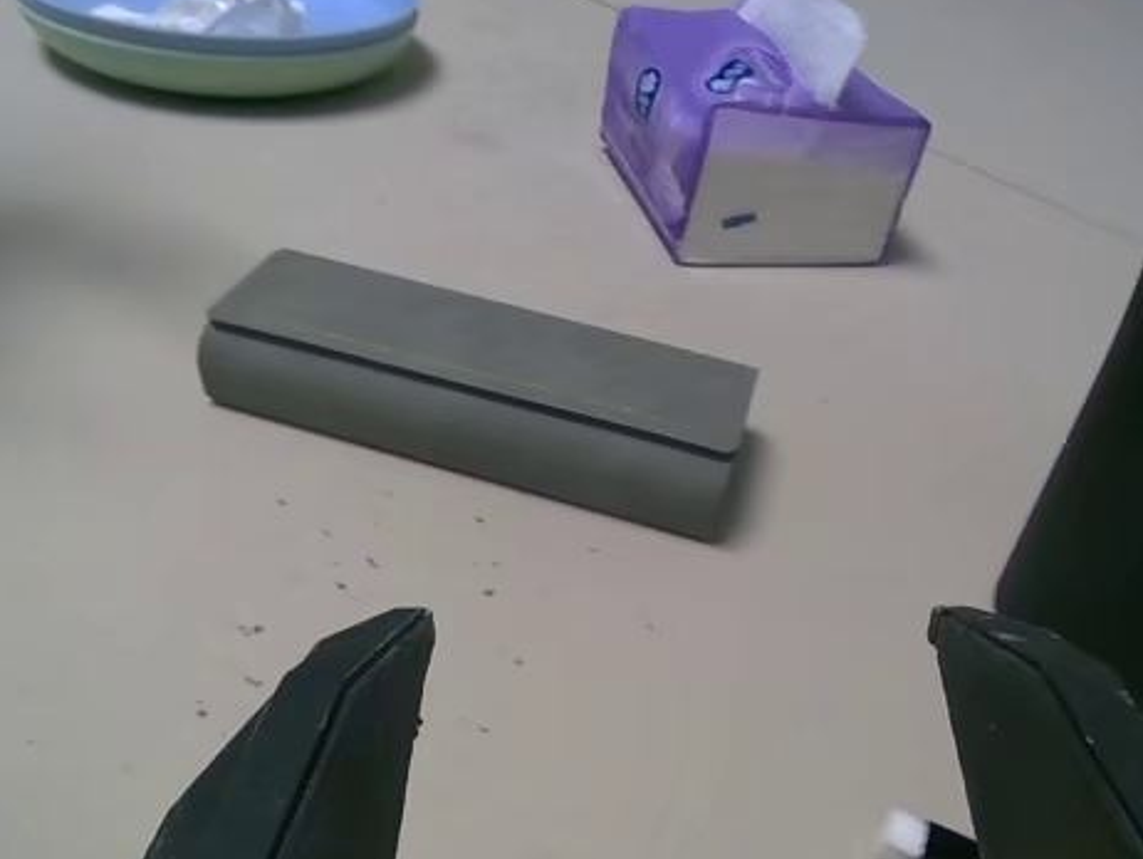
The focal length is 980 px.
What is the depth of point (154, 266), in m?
0.327
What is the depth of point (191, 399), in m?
0.277
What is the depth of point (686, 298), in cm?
36.3
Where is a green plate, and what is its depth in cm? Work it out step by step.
Pixel: (171, 65)
Opposite edges: (51, 48), (386, 68)
Size in the image = sqrt((386 - 51)^2 + (68 - 48)^2) = 336 px
Physical size: about 14.5 cm
Distance from the camera = focal length * physical size / size in the image = 980 * 14.5 / 336 = 42.3 cm
